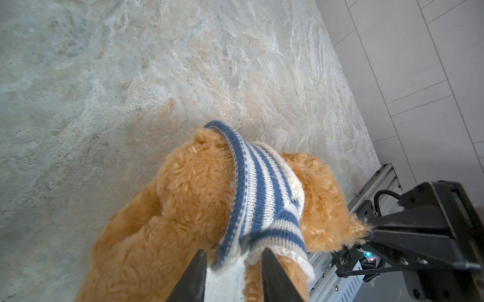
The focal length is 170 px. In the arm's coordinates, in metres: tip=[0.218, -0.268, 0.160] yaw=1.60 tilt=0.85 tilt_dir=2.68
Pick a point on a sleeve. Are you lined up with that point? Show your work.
Sleeve: pixel (277, 235)
Going straight down, the gripper lands at: (225, 255)
Gap right in the image ~ 0.029 m
Gap up in the image ~ 0.010 m
Image right, in the arm's axes = (cos(yaw), sin(yaw)) = (cos(1.60), sin(1.60)) = (-0.029, 1.000)
Image up, in the arm's axes = (-sin(yaw), cos(yaw)) = (-1.000, -0.029)
Move = gap right * image right + gap up * image up = 0.029 * (-0.029, 1.000) + 0.010 * (-1.000, -0.029) = (-0.011, 0.029) m
New position = tip + move = (0.218, -0.268) + (-0.011, 0.029) = (0.207, -0.239) m
Length of the move = sqrt((-0.011)**2 + 0.029**2) = 0.031 m
Lined up (within 0.02 m)? 0.031 >= 0.02, so no
